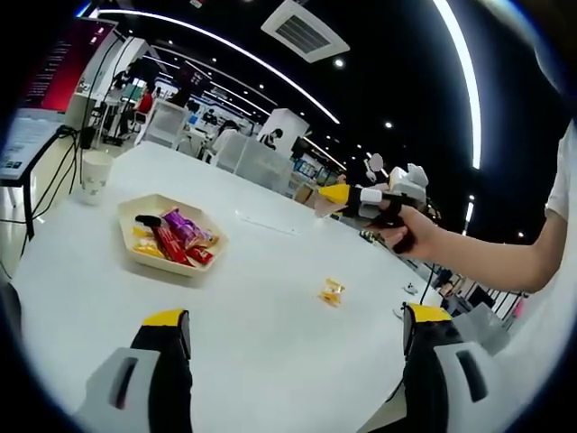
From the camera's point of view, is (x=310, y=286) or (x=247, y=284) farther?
(x=310, y=286)

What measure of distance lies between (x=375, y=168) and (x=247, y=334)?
208.7cm

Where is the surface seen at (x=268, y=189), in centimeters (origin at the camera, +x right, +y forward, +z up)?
(-17.0, 125.3, 20.9)

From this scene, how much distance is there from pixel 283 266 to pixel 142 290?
320 millimetres

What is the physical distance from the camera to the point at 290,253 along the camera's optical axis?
1.769 ft

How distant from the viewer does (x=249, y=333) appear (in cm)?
21.9

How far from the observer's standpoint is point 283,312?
29.7 centimetres

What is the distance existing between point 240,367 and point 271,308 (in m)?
0.131

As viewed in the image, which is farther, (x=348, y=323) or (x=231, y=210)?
(x=231, y=210)

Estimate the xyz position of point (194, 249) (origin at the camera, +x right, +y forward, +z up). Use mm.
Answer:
(-165, 283, -47)

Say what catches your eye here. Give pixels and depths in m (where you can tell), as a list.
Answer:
- white desk [271,298]: 0.317 m
- beige hexagonal container [167,235]: 0.246 m
- paper cup [93,174]

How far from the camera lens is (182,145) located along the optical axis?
6.680ft

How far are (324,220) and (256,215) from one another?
0.744 meters

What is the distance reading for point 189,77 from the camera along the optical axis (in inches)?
67.49

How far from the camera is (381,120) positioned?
3.369 meters

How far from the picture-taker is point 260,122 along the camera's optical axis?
567.5cm

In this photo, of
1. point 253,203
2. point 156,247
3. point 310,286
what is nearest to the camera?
point 156,247

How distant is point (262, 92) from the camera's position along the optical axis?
465.8cm
